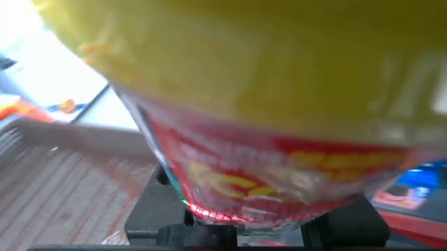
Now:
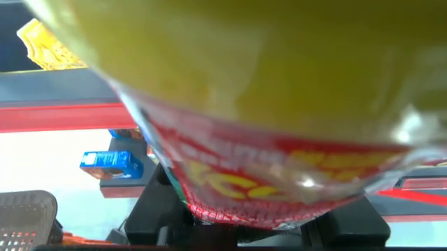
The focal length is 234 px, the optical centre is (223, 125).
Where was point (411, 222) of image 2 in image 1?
out of view
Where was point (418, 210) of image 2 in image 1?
out of view
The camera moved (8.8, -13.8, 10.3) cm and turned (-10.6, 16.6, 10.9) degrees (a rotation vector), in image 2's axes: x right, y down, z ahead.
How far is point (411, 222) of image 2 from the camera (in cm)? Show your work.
Match in image 1: out of view, so can't triangulate
Estimated depth ~ 101.1 cm
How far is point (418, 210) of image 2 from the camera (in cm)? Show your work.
Match in image 1: out of view, so can't triangulate
Estimated depth ~ 95.7 cm
